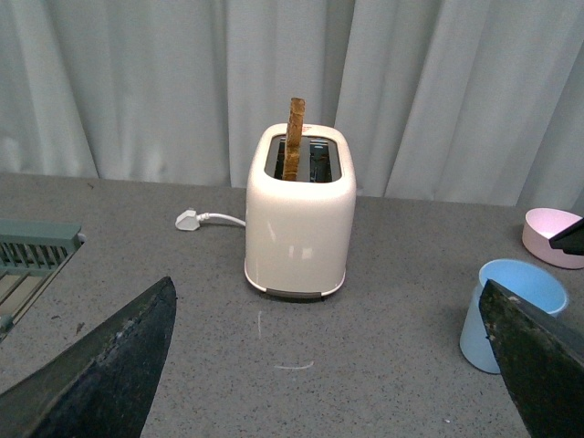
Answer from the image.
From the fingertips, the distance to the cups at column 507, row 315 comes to 4.6cm.
